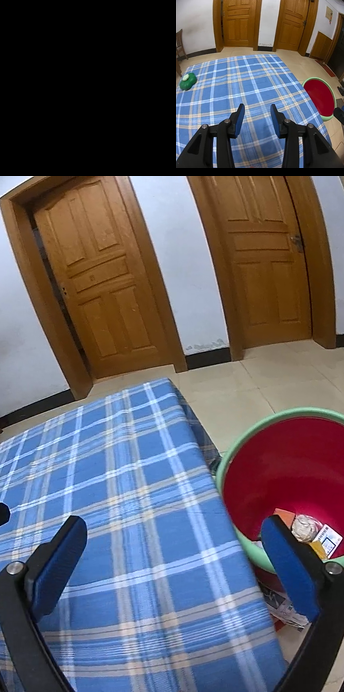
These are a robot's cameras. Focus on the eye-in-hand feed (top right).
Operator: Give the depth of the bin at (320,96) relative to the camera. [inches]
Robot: 15.8in
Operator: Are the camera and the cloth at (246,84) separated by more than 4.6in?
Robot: yes
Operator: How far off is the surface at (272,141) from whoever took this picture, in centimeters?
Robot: 15.7cm
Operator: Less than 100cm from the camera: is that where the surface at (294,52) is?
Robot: no
